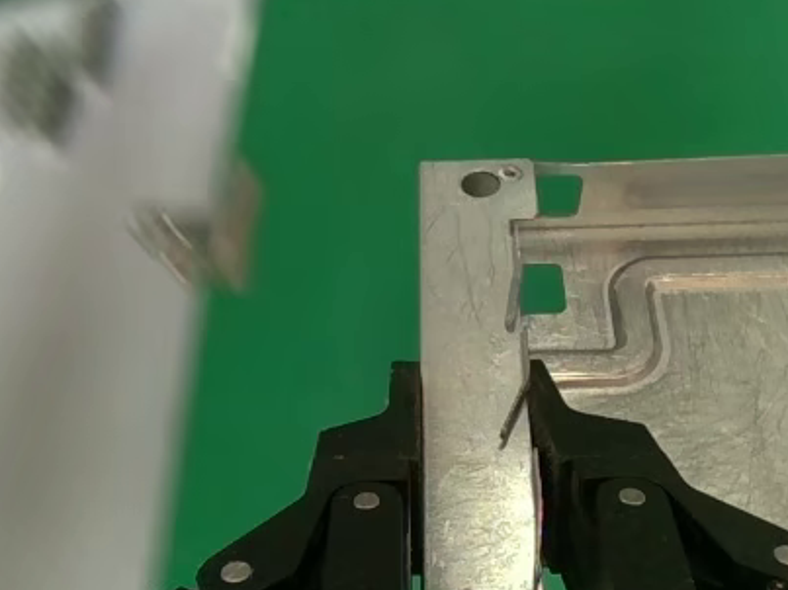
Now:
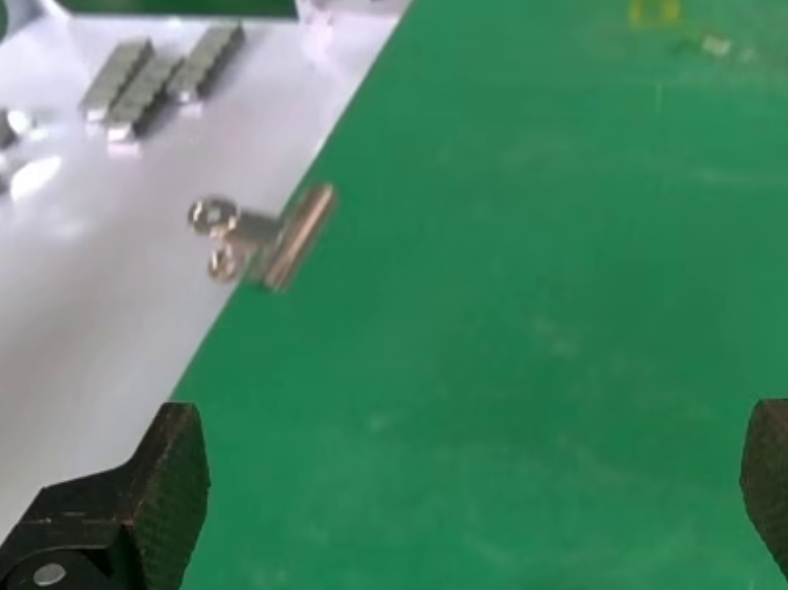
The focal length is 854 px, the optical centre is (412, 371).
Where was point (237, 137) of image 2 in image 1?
[148, 114]
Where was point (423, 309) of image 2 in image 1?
[370, 266]
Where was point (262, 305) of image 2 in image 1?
[232, 304]
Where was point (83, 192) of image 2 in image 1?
[22, 210]
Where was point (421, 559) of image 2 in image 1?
hidden
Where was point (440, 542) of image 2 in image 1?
hidden
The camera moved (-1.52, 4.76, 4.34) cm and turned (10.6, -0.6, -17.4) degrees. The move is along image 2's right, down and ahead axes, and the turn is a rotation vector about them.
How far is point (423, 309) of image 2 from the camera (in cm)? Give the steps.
Same point in image 1: (370, 266)
Lens distortion: small
With the camera's turn undone = (370, 266) rotated by (-10.6, 0.6, 17.4) degrees = (388, 416)
Shift in y = 416 - 309 = 107 px
Pixels from centre = 416 - 371 = 45 px
Depth = (focal length · move down - pixels from centre · move ahead) / shift = (854 · 4.76 - 45 · 4.34) / 107 = (4065.04 - 195.3) / 107 = 3869.74 / 107 = 36.2 cm
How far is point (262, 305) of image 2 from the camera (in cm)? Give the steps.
Same point in image 1: (232, 304)
Lens distortion: small
With the camera's turn undone = (232, 304) rotated by (-10.6, 0.6, 17.4) degrees = (246, 411)
Shift in y = 411 - 305 = 106 px
Pixels from centre = 411 - 371 = 40 px
Depth = (focal length · move down - pixels from centre · move ahead) / shift = (854 · 4.76 - 40 · 4.34) / 106 = (4065.04 - 173.6) / 106 = 3891.44 / 106 = 36.7 cm
